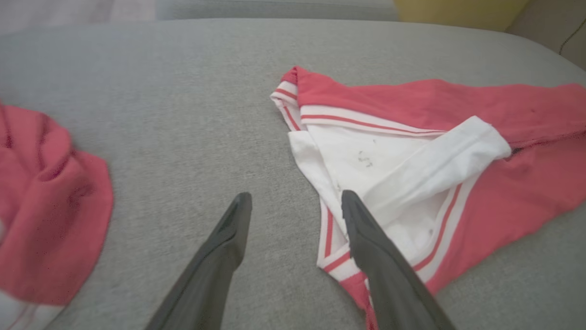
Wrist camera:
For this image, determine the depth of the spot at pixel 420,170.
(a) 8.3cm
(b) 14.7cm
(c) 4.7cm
(b) 14.7cm
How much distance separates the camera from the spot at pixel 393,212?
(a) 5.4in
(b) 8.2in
(a) 5.4in
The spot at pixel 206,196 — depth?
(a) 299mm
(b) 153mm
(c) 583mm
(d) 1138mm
(b) 153mm
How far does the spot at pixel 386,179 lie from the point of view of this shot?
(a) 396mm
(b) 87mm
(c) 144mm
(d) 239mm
(c) 144mm
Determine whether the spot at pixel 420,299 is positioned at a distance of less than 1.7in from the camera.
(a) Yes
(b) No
(b) No
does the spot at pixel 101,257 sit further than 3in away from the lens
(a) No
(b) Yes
(b) Yes
